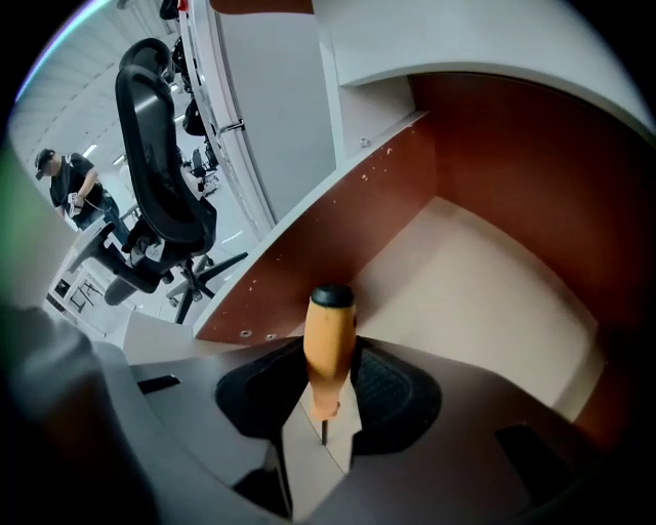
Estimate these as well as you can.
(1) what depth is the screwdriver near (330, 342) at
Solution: about 7.6 cm
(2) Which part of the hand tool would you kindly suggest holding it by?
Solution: Its thick handle, not the shaft.
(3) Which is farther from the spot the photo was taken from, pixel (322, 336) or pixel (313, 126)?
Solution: pixel (313, 126)
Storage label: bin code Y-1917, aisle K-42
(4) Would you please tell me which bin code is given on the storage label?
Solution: Y-1917
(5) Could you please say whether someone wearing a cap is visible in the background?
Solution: Yes, on the left.
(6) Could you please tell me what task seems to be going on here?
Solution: The gripper seems to be moving a screwdriver at a brown-sided compartment.
